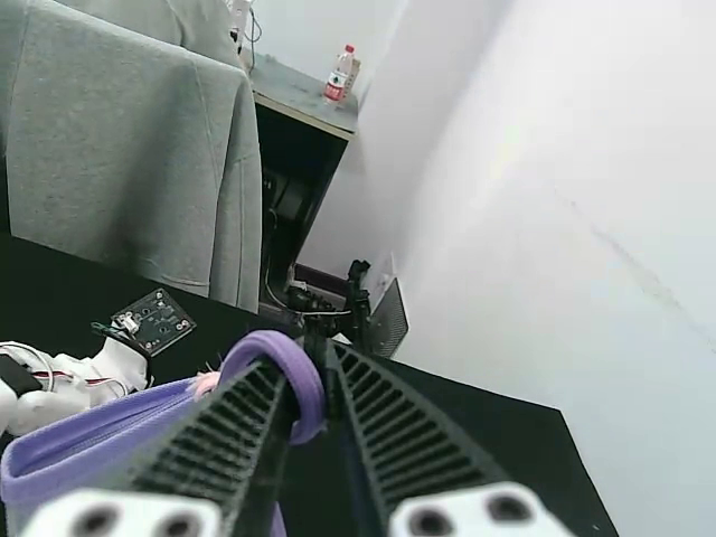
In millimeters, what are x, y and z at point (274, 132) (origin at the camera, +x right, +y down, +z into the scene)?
(-282, -491, 1898)

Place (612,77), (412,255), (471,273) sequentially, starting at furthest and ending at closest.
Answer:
(412,255)
(471,273)
(612,77)

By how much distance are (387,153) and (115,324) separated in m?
1.459

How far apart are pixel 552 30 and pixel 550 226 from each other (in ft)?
1.913

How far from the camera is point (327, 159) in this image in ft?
6.309

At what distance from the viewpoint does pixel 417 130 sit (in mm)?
1799

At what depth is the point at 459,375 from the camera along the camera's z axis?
3.555ft

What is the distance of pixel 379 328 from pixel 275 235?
0.712 metres

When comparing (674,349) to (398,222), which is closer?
(674,349)

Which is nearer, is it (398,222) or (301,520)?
(301,520)

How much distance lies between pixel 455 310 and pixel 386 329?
0.428 m

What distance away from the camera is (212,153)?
73.6 centimetres

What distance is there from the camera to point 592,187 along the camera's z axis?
88.6 cm

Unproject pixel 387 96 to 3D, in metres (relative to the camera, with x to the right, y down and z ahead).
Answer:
(0.134, -0.585, 1.776)

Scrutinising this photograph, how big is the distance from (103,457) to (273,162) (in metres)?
1.907

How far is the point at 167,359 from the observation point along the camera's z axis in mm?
520

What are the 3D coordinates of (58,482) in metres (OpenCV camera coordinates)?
(-0.075, 0.057, 0.131)

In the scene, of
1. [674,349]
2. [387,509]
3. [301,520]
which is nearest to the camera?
[387,509]

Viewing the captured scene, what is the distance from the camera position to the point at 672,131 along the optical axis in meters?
0.751

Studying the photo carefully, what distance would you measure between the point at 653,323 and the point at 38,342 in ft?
2.363

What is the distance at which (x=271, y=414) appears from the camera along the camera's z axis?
0.330ft

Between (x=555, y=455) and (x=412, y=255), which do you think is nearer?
(x=555, y=455)

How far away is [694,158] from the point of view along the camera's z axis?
2.283 feet
